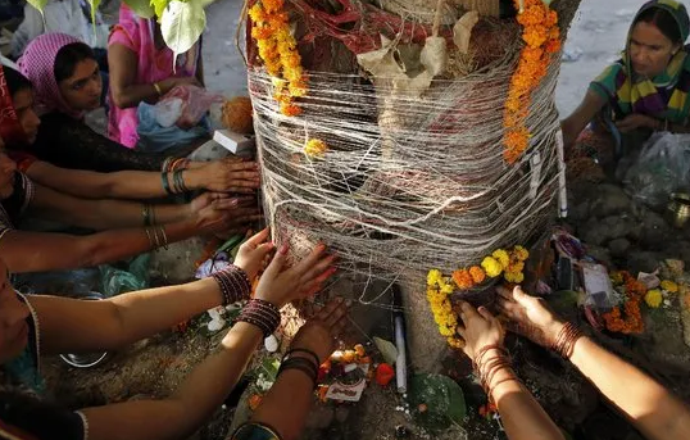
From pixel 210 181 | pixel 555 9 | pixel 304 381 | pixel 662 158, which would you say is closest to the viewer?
pixel 555 9

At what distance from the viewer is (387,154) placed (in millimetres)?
1730

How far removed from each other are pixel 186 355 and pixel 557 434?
4.76 ft

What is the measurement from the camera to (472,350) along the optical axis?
77.3 inches

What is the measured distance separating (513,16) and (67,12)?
5.06 meters

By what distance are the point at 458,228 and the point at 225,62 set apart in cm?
528

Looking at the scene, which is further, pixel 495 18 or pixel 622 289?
pixel 622 289

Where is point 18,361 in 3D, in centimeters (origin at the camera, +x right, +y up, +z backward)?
(-91, -39, -161)

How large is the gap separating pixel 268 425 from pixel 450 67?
3.68ft

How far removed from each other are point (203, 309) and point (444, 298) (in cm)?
86

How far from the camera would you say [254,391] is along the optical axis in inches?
86.0

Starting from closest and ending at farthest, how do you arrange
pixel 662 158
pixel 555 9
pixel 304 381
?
pixel 555 9 → pixel 304 381 → pixel 662 158

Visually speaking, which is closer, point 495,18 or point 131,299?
point 495,18

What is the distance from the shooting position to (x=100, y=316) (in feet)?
6.37

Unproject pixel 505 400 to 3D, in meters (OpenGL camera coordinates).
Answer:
(0.48, -0.54, -1.75)

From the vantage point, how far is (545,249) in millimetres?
2237

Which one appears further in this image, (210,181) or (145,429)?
(210,181)

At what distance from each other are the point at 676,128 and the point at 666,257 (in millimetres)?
1095

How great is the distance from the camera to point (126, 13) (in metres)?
3.44

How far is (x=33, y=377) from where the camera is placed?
1.67 m

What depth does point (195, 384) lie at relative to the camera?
5.94ft

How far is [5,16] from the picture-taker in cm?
665

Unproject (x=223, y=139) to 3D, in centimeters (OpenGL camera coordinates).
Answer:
(-52, 35, -249)
